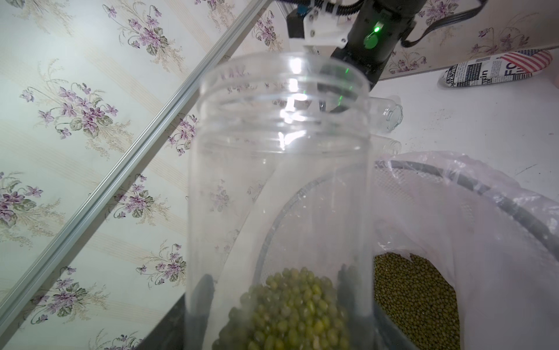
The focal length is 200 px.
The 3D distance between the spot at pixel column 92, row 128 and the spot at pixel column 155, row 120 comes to 126mm.
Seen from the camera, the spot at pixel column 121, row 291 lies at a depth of 497mm.
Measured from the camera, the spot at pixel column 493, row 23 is 500mm away.
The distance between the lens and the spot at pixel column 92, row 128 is 438mm.
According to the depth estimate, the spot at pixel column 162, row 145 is 533mm from the camera.
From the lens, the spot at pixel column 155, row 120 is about 500mm away.
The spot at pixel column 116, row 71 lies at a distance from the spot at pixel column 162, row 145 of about 179mm.
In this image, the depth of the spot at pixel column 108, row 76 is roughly 447mm.
